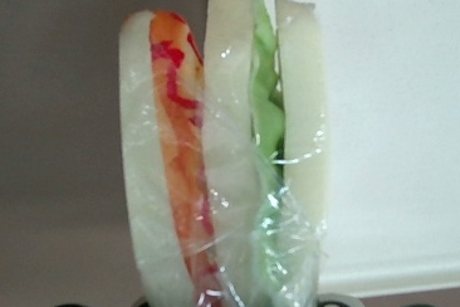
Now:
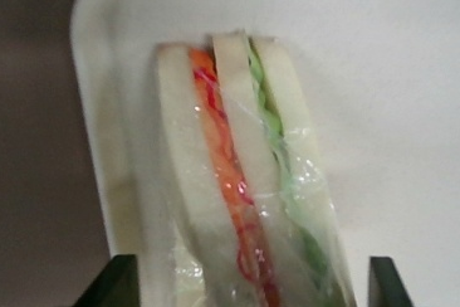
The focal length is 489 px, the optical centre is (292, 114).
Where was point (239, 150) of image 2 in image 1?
moved
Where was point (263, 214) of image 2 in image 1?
moved
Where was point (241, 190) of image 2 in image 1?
moved
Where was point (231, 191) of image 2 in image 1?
moved
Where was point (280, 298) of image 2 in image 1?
moved
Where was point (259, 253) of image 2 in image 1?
moved
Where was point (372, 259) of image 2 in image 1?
on the gripper
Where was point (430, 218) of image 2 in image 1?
out of view
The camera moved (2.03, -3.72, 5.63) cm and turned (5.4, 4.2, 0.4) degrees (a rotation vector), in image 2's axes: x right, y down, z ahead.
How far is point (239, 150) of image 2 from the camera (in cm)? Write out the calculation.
Same point in image 1: it moved, so can't triangulate
Depth ≈ 16.3 cm
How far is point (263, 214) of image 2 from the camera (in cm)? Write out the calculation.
Same point in image 1: it moved, so can't triangulate
Depth ≈ 15.4 cm
